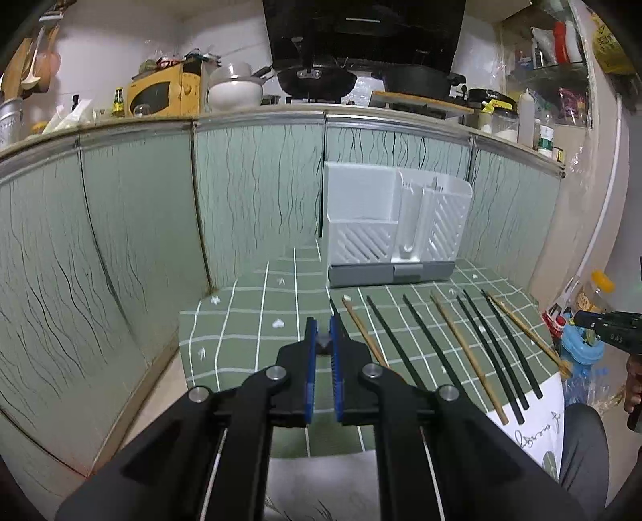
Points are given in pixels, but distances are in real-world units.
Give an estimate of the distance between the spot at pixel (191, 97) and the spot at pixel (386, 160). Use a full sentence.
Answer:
From the spot at pixel (191, 97) to the spot at pixel (386, 160) it is 842 millimetres.
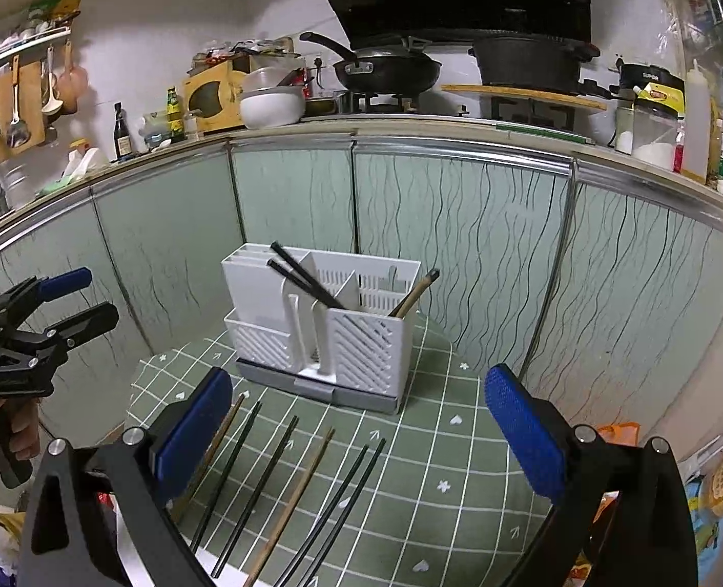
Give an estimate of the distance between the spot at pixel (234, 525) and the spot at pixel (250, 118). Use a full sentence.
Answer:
From the spot at pixel (234, 525) to the spot at pixel (250, 118) it is 883 millimetres.
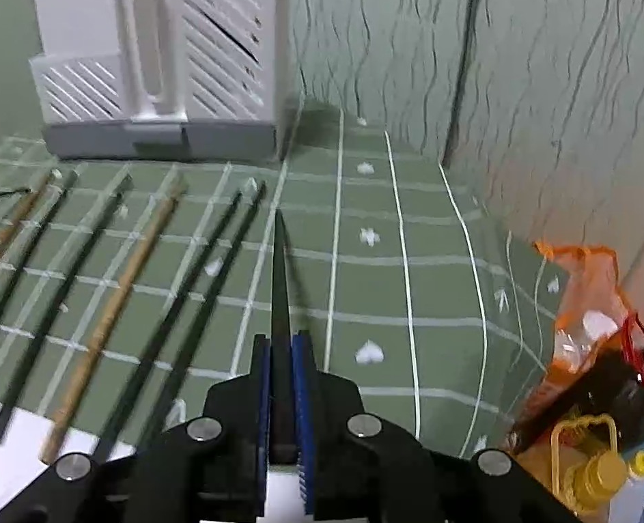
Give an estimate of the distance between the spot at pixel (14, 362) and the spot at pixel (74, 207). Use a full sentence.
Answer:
From the spot at pixel (14, 362) to the spot at pixel (74, 207) it is 152 millimetres.
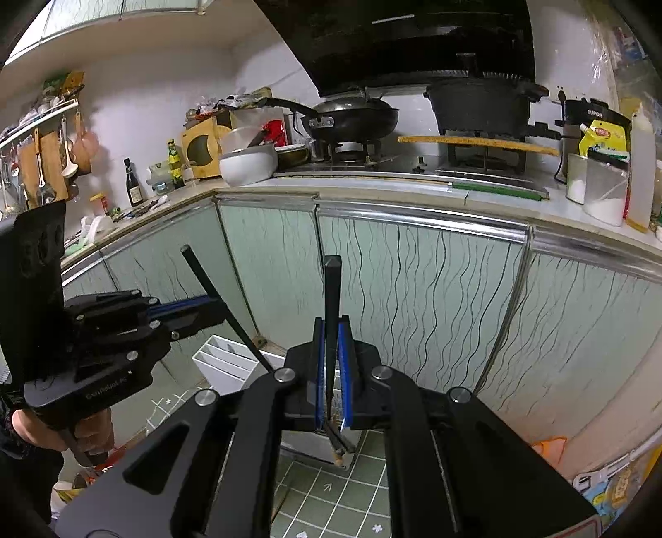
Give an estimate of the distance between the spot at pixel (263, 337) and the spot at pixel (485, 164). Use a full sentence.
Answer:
From the spot at pixel (263, 337) to the spot at pixel (485, 164) it is 1088 millimetres.
